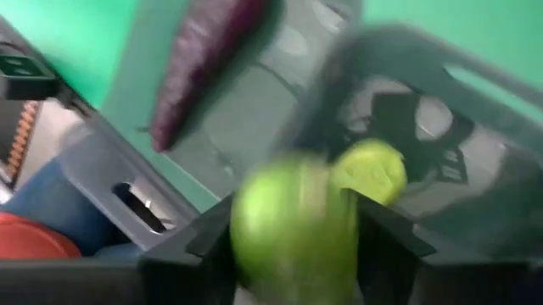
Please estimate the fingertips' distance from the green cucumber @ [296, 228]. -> about 3.4 cm
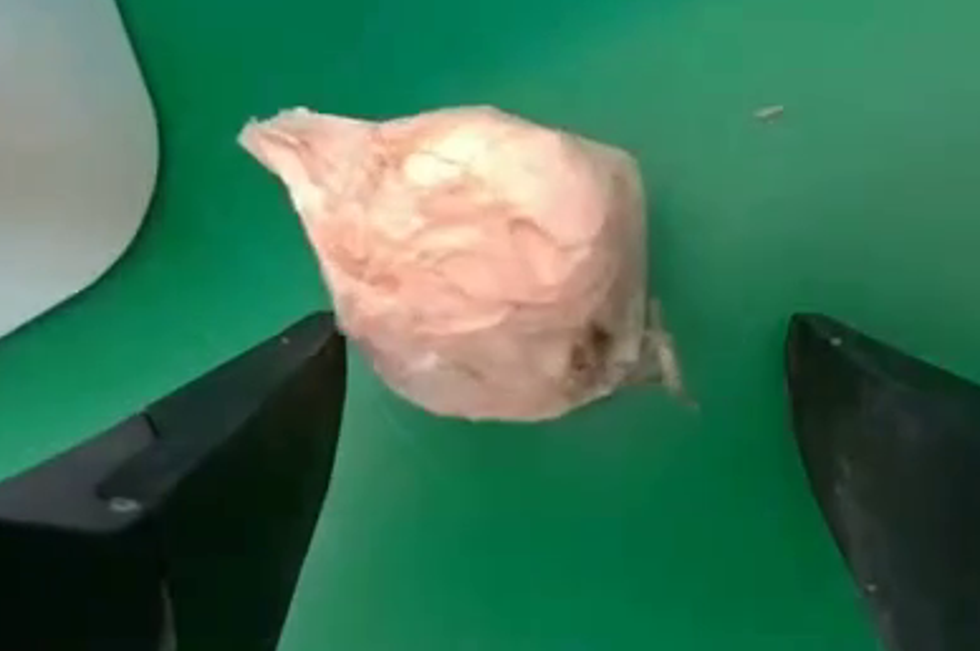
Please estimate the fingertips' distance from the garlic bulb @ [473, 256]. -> about 2.2 cm
